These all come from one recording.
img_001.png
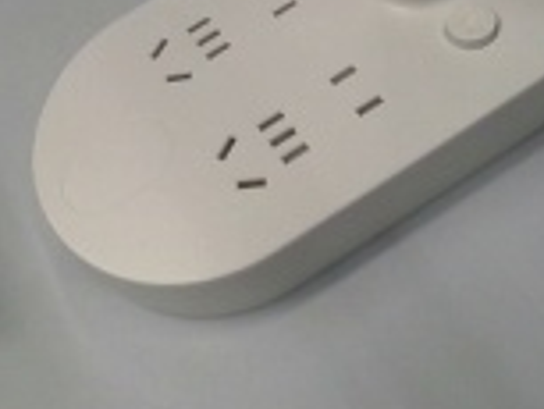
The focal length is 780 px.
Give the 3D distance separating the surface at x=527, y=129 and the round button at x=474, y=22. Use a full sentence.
Going straight from the surface at x=527, y=129 to the round button at x=474, y=22 covers 0.035m.
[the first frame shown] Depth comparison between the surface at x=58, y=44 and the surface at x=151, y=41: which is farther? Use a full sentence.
Checking the surface at x=58, y=44 against the surface at x=151, y=41, the farther from the camera turns out to be the surface at x=58, y=44.
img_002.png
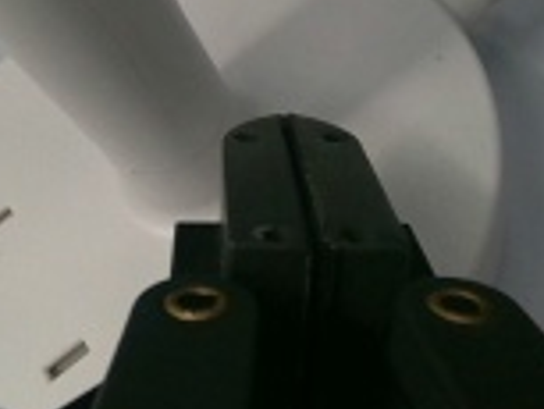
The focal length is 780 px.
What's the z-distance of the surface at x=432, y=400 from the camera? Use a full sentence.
From the viewpoint of this photo, the surface at x=432, y=400 is 0.064m away.
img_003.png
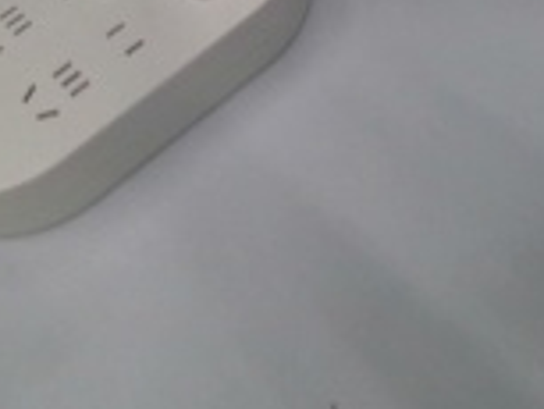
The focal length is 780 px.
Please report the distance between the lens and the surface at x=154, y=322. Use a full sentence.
From the viewpoint of this photo, the surface at x=154, y=322 is 0.250m away.
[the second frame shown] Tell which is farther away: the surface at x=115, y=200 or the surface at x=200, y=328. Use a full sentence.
Comparing how far the surface at x=115, y=200 and the surface at x=200, y=328 are from the camera, the farther is the surface at x=115, y=200.
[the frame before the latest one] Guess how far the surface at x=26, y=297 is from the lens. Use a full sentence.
The camera sees the surface at x=26, y=297 at a depth of 0.136m.
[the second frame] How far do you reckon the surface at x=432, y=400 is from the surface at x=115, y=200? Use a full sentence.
The distance from the surface at x=432, y=400 to the surface at x=115, y=200 is 0.087m.
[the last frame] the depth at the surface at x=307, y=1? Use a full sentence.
The depth at the surface at x=307, y=1 is 0.297m.
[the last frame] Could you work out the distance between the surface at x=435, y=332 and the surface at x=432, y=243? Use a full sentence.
Between the surface at x=435, y=332 and the surface at x=432, y=243, the distance is 0.028m.
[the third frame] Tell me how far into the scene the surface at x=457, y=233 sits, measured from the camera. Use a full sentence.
The surface at x=457, y=233 sits 0.246m from the camera.
